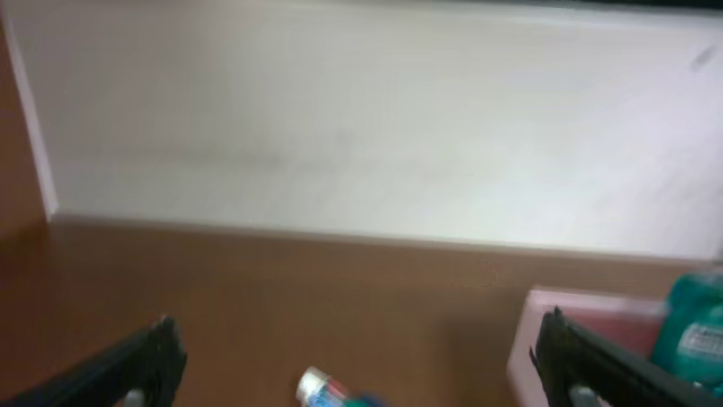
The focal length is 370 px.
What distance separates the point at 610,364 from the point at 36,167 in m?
0.813

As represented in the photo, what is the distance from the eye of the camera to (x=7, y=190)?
1.867ft

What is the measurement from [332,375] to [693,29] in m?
0.679

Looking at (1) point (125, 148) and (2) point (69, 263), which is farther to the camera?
(1) point (125, 148)

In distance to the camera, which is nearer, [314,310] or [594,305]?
[594,305]

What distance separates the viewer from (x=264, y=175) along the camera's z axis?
2.028ft

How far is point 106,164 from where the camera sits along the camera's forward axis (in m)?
0.616

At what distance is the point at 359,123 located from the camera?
585 millimetres

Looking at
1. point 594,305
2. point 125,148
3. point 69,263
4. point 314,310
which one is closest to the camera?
point 594,305

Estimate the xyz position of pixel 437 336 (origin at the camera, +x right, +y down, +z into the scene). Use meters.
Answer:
(0.085, 0.150, 0.419)

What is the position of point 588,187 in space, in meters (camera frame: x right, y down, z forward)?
(0.379, -0.030, 0.614)

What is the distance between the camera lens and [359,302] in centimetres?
46.9

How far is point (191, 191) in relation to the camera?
24.81 inches

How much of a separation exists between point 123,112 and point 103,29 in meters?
0.121

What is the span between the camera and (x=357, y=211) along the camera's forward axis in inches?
25.13

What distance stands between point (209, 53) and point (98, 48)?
0.171m

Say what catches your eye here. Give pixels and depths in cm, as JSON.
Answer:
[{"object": "teal bottle", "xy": [690, 328], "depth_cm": 31.0}]

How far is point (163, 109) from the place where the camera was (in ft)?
1.914
